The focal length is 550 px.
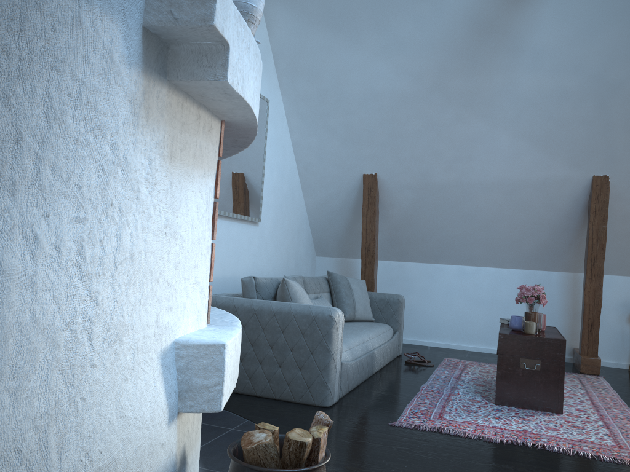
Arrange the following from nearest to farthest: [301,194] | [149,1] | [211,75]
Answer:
[149,1]
[211,75]
[301,194]

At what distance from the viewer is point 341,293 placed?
5.18 m

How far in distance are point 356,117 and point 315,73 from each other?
59cm

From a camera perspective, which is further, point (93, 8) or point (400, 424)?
point (400, 424)

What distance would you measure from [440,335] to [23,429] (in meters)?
5.68

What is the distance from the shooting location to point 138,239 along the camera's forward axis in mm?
1373

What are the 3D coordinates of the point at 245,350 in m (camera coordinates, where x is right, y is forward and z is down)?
(-0.45, 3.54, 0.74)

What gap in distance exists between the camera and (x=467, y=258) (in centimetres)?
614

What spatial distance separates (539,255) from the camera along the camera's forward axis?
230 inches

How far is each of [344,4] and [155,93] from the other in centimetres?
387

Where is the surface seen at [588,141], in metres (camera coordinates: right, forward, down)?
(2.47, 4.94, -0.85)

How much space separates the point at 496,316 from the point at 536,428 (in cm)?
296

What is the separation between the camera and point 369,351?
172 inches

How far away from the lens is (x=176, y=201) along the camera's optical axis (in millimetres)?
1568

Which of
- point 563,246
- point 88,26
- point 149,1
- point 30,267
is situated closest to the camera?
point 30,267

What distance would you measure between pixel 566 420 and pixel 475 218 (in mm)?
2699

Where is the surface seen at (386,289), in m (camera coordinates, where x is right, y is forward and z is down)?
(0.85, 6.50, 0.63)

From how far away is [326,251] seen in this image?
673 cm

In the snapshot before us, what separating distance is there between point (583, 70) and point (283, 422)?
3774mm

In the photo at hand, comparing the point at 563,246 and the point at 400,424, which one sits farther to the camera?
the point at 563,246

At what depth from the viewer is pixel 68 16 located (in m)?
1.16

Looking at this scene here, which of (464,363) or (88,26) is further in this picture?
(464,363)

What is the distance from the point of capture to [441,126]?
527cm
